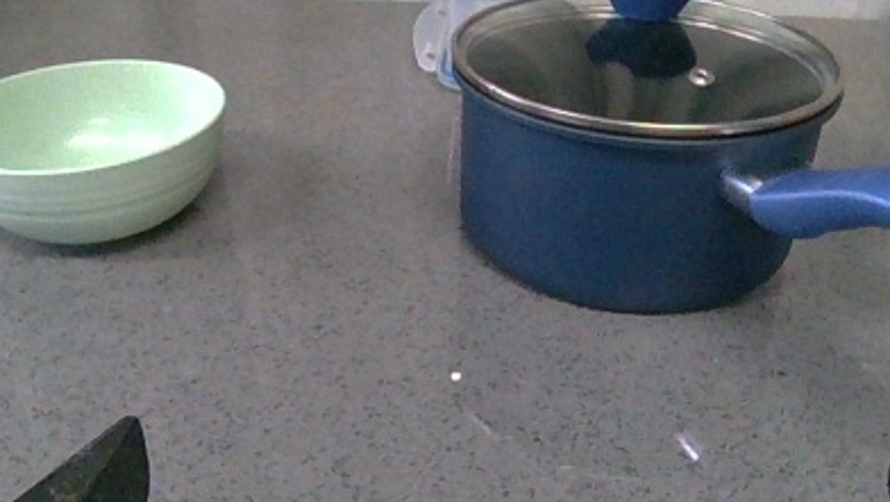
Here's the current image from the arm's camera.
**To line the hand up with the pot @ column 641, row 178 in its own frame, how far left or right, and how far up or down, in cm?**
right: 7.4 cm / down: 8.5 cm

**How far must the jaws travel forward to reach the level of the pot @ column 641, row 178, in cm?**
24.0 cm

